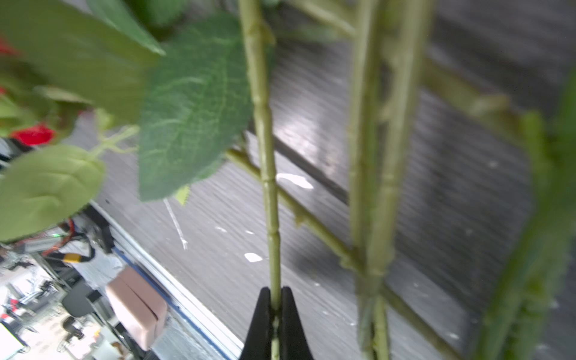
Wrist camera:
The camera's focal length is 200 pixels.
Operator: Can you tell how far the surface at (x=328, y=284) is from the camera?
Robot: 9.6 centimeters
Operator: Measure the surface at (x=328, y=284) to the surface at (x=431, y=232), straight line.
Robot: 5.2 centimeters
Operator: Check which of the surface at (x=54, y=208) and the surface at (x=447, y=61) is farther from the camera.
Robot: The surface at (x=54, y=208)
